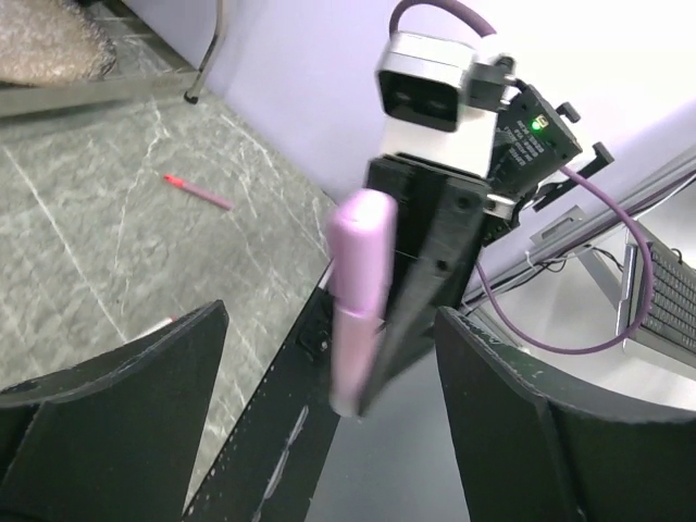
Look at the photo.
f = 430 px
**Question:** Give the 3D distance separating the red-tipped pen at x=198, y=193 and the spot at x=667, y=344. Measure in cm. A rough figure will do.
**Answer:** About 74 centimeters.

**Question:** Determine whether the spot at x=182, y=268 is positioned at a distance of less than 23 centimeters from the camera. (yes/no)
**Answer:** No.

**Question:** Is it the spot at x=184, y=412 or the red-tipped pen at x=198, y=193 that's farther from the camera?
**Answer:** The red-tipped pen at x=198, y=193.

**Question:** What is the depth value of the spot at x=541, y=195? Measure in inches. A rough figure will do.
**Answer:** About 22 inches.

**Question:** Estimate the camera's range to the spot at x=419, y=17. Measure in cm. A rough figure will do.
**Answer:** About 66 centimeters.

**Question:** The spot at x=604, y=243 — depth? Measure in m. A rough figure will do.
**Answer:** About 0.77 meters.

